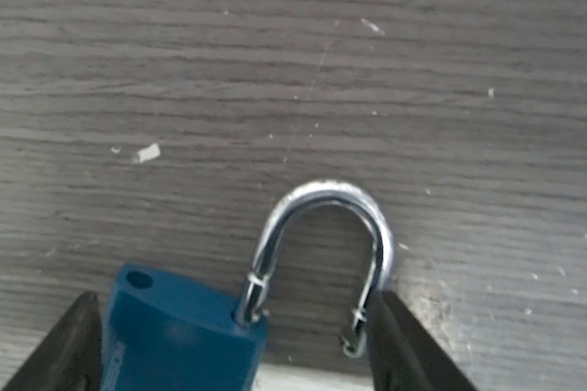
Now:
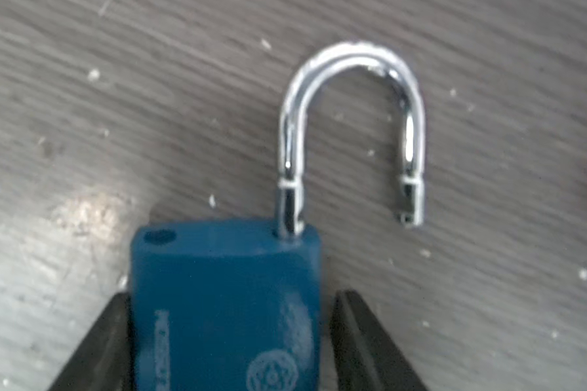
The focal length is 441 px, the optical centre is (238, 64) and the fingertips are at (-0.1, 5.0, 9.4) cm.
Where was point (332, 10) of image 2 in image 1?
[452, 200]
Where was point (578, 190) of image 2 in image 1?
out of view
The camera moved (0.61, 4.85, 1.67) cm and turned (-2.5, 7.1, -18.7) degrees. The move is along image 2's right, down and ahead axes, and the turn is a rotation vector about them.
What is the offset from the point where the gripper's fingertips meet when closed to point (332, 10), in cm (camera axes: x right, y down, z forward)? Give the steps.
Same point in image 1: (452, 200)
Lens distortion: small
Without the rotation = (452, 200) rotated by (2.5, -7.1, 18.7) degrees = (339, 223)
Shift in y = 223 − 10 = 213 px
Pixels from centre = 223 − 64 = 159 px
Depth = (focal length × move down − pixels from centre × move ahead) ÷ shift = (441 × 4.85 − 159 × 1.67) ÷ 213 = (2138.85 − 265.53) ÷ 213 = 1873.32 ÷ 213 = 8.8 cm
Right of the camera = (x − centre x) × depth ÷ focal length = (332 − 238) × 8.8 ÷ 441 = 1.9 cm
Down from the camera = (y − centre y) × depth ÷ focal length = (10 − 64) × 8.8 ÷ 441 = -1.1 cm
Offset = (right, down, depth) − fingertips = (1.9, -1.1, 8.8) − (-0.1, 5.0, 9.4) = (2.0, -6.1, -0.6) cm
Is that point where the fingertips would close? no
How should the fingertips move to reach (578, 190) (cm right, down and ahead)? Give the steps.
Same point in image 1: out of view, so can't triangulate
Estimated depth ≈ 9.6 cm
Right of the camera ≈ 7.5 cm
Down from the camera ≈ 2.6 cm
Offset = (right, down, depth) − fingertips = (7.5, 2.6, 9.6) − (-0.1, 5.0, 9.4) = (7.6, -2.4, 0.2) cm
Is that point where the fingertips would close? no
